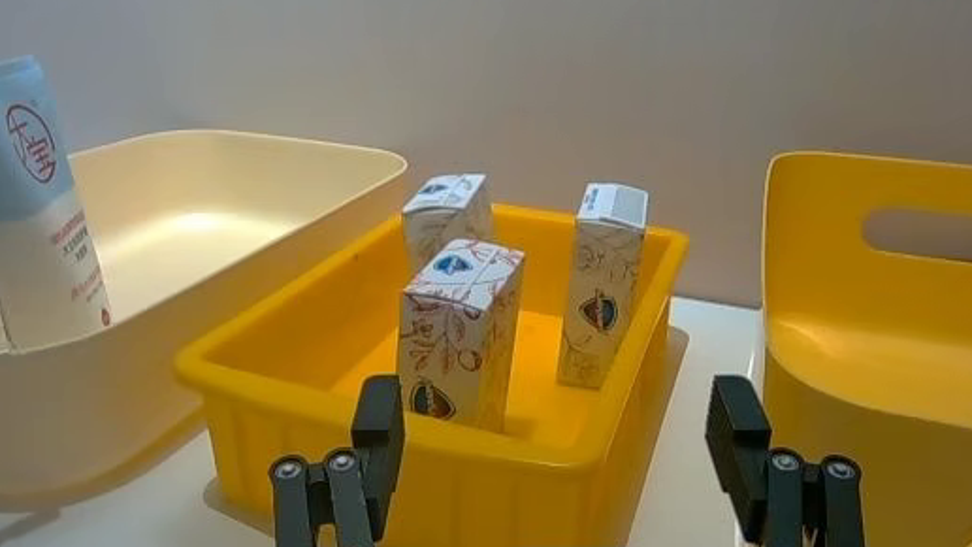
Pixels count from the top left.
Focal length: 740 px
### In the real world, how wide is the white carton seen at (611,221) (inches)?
1.3

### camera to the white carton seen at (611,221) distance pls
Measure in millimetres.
371

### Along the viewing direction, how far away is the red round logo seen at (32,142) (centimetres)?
35.6

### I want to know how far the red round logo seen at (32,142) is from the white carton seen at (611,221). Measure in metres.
0.285

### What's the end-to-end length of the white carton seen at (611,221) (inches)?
4.4

